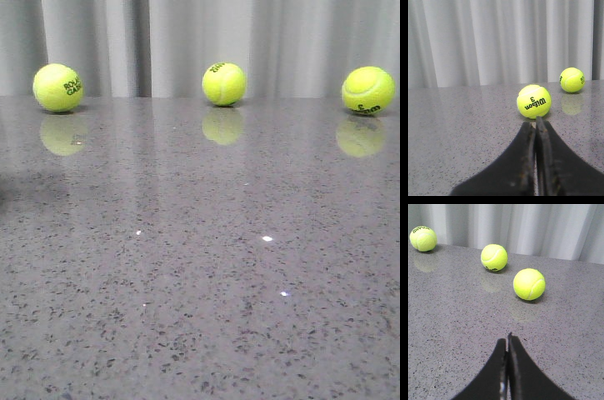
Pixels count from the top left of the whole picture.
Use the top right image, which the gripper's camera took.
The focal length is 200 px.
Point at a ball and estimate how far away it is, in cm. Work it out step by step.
Pixel: (533, 101)
Edge pixels: (516, 101), (551, 101)
Size in pixels = 551 - 516 = 35 px
Physical size ≈ 6.6 cm
Distance = focal length × physical size / size in pixels = 200 × 6.6 / 35 = 37.7 cm
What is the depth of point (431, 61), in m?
0.656
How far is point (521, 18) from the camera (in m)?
0.606
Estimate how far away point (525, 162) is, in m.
0.075
